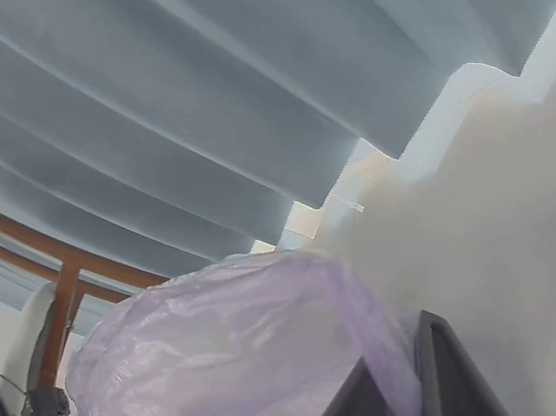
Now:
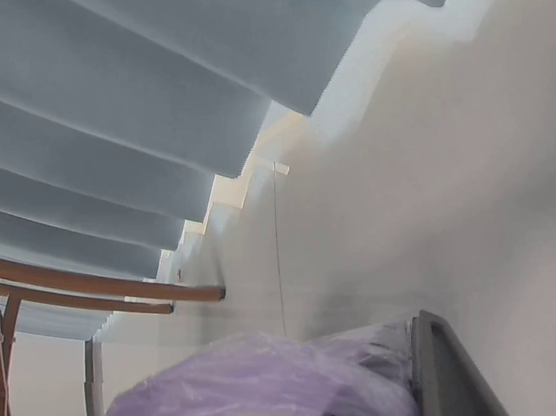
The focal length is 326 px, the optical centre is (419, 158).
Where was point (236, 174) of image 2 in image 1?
[318, 205]
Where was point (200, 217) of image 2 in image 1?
[273, 241]
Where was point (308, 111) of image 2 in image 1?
[396, 154]
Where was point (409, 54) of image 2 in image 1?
[488, 112]
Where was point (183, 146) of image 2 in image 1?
[275, 173]
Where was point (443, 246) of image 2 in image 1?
[513, 277]
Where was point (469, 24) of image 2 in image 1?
[542, 89]
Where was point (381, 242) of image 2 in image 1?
[456, 271]
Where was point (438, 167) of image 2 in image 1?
[512, 210]
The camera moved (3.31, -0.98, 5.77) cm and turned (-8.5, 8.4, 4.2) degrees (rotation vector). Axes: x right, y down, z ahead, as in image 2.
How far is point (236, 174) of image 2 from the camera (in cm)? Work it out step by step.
Match in image 1: (318, 205)
Lens distortion: too large to triangulate
Estimated depth: about 47.4 cm
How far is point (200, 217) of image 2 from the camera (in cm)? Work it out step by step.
Match in image 1: (273, 241)
Lens distortion: too large to triangulate
Estimated depth: about 53.5 cm
